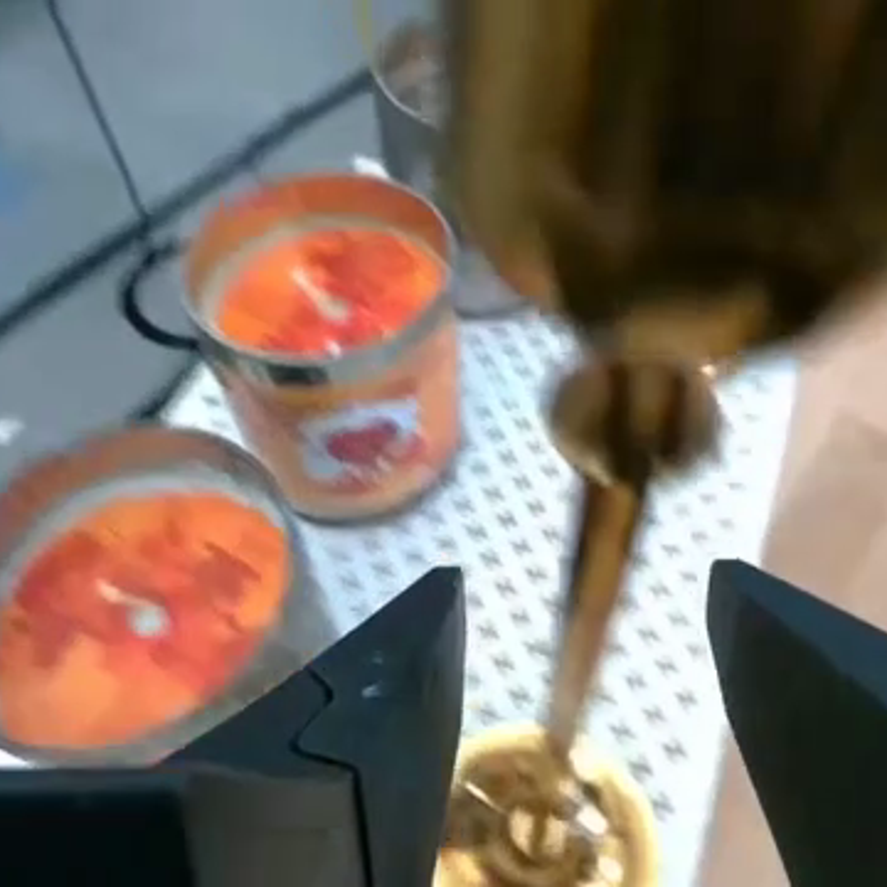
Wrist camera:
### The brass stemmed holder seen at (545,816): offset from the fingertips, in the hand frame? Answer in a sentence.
In the end effector's own frame, reaching the brass stemmed holder seen at (545,816) takes a move of 0.0 cm to the left, 10.7 cm down and 6.7 cm forward.

